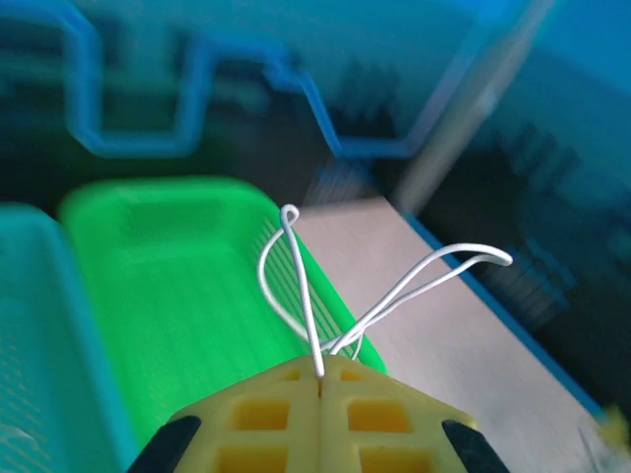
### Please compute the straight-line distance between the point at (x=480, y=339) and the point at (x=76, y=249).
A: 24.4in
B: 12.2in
A: 24.4in

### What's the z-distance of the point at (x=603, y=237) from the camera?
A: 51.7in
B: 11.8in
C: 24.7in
C: 24.7in

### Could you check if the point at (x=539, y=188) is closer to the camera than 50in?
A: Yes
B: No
A: Yes

